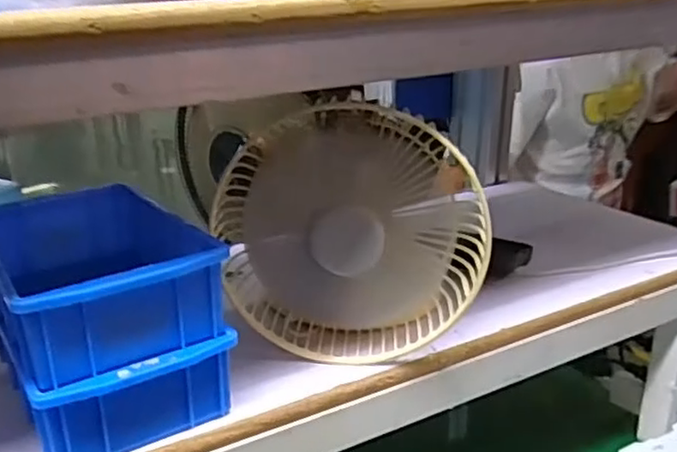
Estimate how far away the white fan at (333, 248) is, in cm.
50.3
